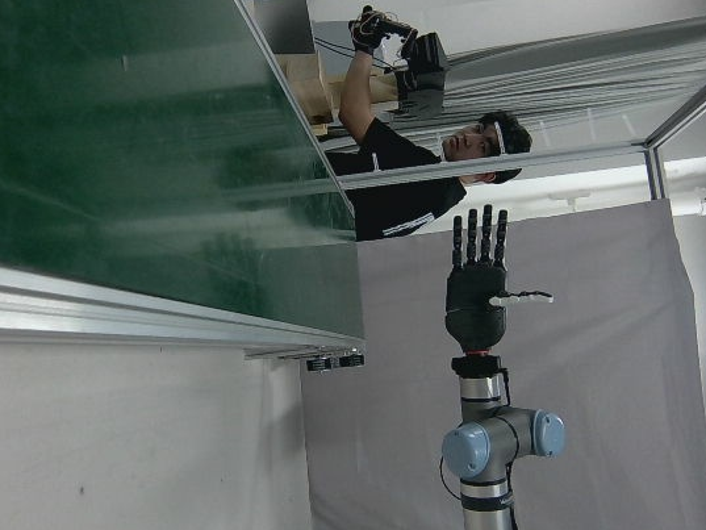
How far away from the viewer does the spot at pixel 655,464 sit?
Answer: Close to 137.7 cm.
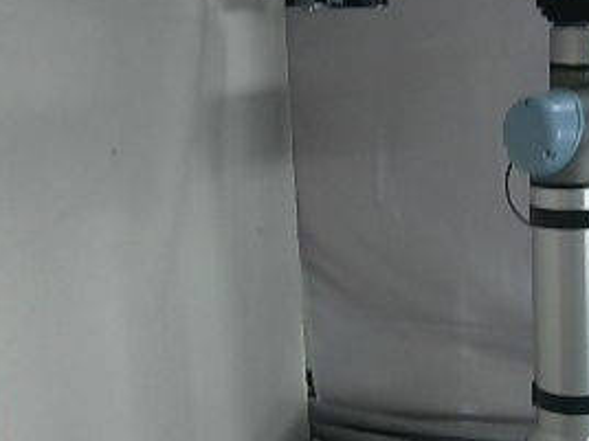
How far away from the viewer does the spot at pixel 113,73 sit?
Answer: Close to 82.5 cm.
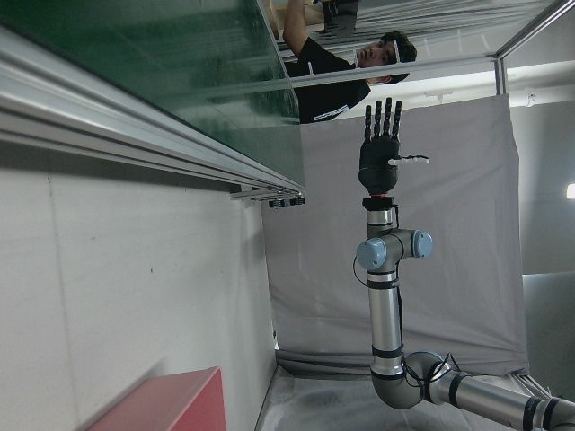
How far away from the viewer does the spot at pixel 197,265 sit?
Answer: Close to 84.0 cm.
